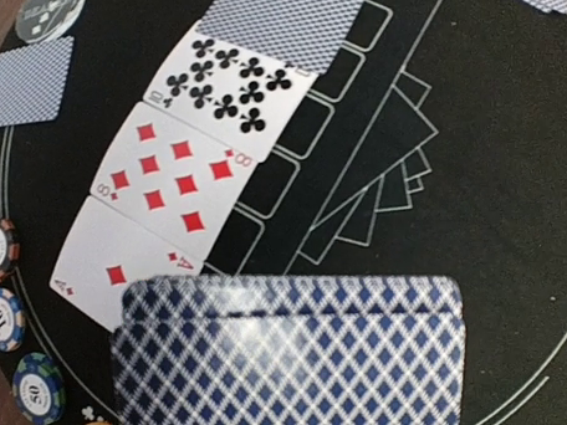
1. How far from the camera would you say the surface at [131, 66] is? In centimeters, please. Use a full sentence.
The distance from the camera to the surface at [131, 66] is 23.7 cm.
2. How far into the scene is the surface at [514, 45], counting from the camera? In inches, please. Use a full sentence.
The camera is separated from the surface at [514, 45] by 8.0 in.
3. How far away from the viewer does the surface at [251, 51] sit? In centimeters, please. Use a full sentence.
The surface at [251, 51] lies at roughly 22.4 cm from the camera.
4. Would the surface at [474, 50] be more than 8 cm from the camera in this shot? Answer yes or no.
yes
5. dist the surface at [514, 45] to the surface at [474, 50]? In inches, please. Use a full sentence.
The direct distance between the surface at [514, 45] and the surface at [474, 50] works out to 1.0 in.
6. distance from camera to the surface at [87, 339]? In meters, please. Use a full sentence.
From the lens, the surface at [87, 339] is about 0.217 m away.
